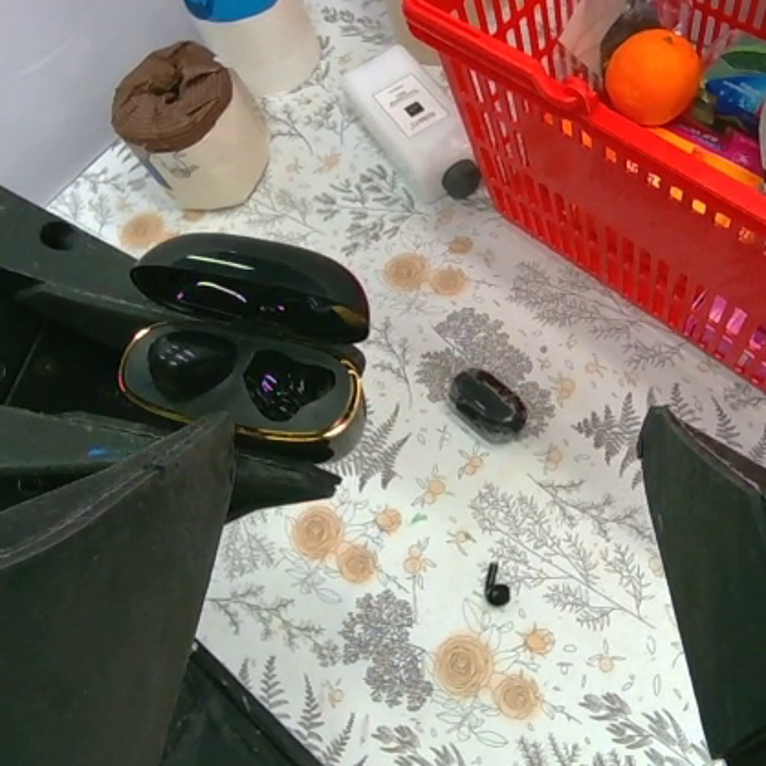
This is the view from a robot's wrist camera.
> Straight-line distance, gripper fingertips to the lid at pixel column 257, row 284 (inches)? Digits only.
1.9
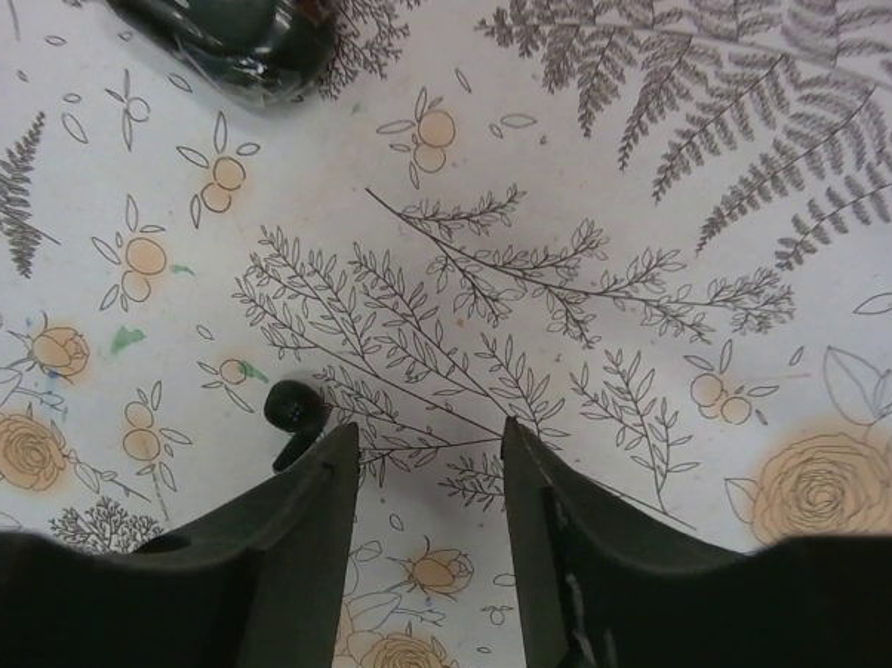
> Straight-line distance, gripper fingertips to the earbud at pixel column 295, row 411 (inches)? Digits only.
1.9
